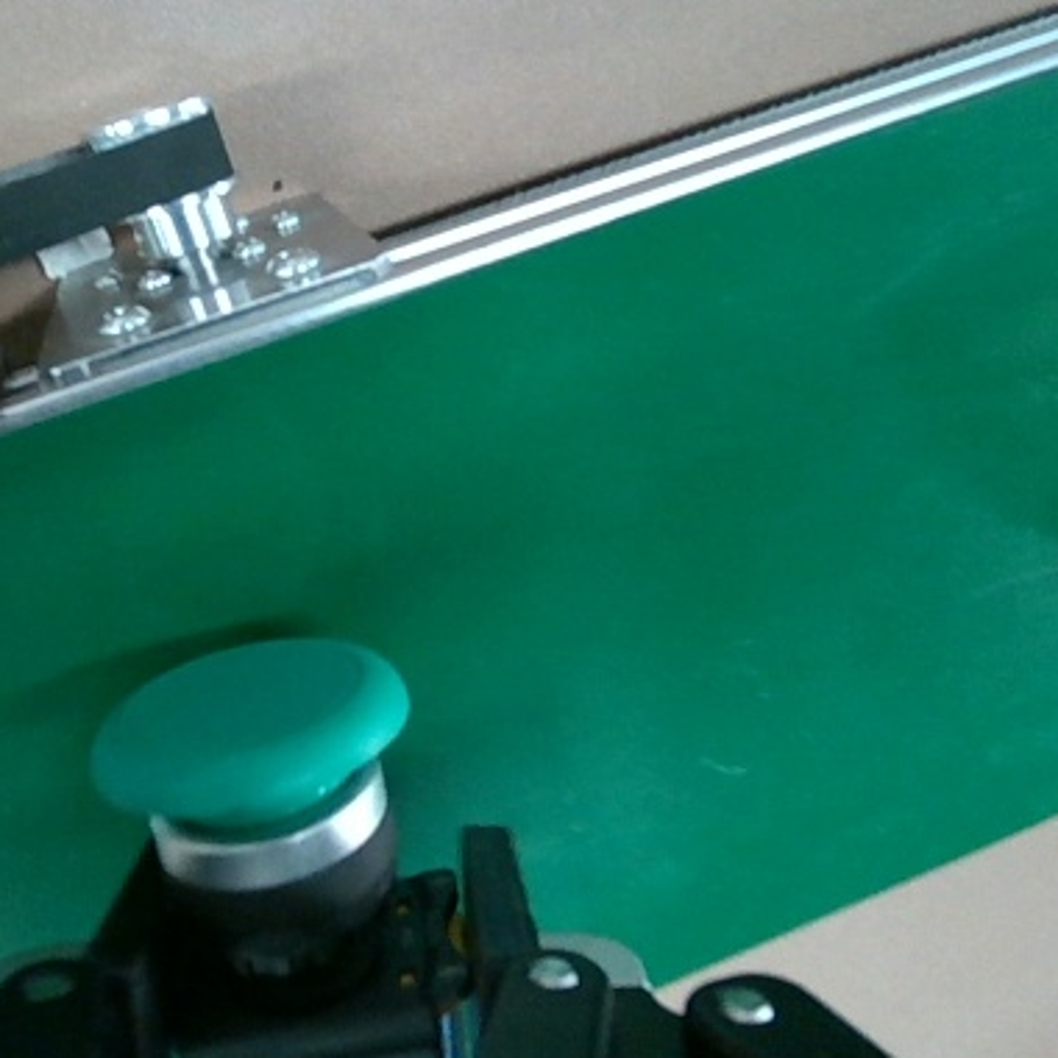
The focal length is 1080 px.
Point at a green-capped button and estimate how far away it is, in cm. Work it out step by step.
Pixel: (232, 741)
Edge pixels: (94, 780), (405, 692)
Span in pixels = sqrt((405 - 94)^2 + (780 - 692)^2) = 323 px
Actual span: about 4.1 cm
Depth = focal length * actual span / span in pixels = 1080 * 4.1 / 323 = 13.7 cm
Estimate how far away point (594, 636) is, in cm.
17.1
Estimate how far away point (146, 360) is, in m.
0.140
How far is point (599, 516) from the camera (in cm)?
16.3
